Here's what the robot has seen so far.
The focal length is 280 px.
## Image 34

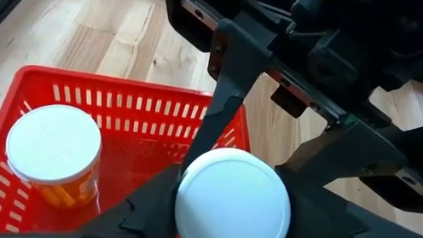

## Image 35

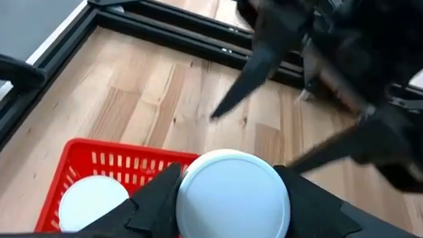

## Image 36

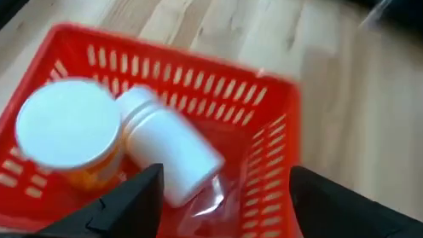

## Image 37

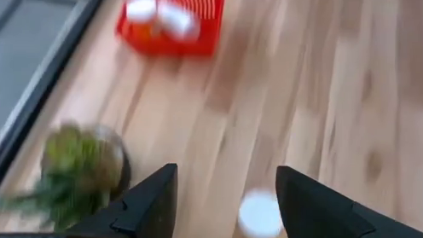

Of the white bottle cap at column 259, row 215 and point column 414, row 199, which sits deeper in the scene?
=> point column 414, row 199
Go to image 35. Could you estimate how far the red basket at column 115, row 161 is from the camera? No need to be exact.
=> The camera is 0.23m from the red basket at column 115, row 161.
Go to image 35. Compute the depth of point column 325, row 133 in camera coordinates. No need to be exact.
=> Roughly 0.37m.
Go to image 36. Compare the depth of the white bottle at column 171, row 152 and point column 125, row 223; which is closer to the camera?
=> Point column 125, row 223.
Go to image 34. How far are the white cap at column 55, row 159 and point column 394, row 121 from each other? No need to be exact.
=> Straight line: 0.37m.
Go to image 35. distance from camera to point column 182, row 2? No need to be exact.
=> The depth is 0.47m.
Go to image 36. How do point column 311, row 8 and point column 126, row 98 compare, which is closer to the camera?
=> Point column 126, row 98, I think.
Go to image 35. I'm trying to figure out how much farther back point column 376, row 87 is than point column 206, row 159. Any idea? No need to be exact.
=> My estimate is 0.08m.
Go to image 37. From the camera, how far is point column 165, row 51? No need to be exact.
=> Estimated at 0.42m.
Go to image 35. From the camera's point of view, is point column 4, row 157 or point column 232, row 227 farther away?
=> Point column 4, row 157 is farther.
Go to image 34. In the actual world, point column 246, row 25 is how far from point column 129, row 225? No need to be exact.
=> Roughly 0.10m.
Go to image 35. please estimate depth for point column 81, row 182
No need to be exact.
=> Roughly 0.18m.
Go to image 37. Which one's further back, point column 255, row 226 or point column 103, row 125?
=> Point column 103, row 125 is the more distant one.
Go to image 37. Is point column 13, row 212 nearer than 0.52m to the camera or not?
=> Yep
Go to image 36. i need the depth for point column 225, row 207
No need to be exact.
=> That's 0.18m.
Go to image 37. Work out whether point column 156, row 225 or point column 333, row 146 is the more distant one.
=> Point column 333, row 146 is the more distant one.
